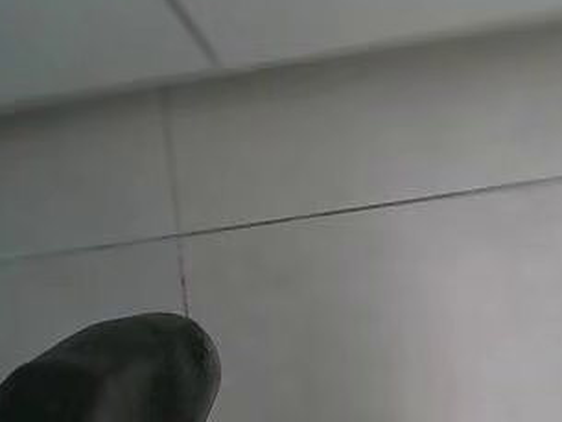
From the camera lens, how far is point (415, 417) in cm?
61.2

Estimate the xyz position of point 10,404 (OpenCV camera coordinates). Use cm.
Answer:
(-2.6, 1.9, 7.4)

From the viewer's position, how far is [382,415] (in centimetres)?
61.8

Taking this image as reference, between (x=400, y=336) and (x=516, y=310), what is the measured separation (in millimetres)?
101

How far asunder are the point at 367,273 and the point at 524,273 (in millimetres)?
134

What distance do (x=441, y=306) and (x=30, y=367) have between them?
22.45 inches

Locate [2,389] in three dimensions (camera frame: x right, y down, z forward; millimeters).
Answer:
(-29, 19, 80)

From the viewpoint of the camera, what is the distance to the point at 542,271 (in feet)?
2.009

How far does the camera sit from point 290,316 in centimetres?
65.1

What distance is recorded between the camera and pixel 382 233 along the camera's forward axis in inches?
25.49

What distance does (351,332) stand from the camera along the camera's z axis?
0.637 metres

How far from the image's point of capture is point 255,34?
51.8 cm

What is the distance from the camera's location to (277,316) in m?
0.654

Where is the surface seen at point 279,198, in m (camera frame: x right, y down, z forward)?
(0.000, -0.011, 0.674)

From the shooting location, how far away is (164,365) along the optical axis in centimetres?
9.0

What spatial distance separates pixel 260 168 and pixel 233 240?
0.069 meters

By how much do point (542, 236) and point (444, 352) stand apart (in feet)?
0.427
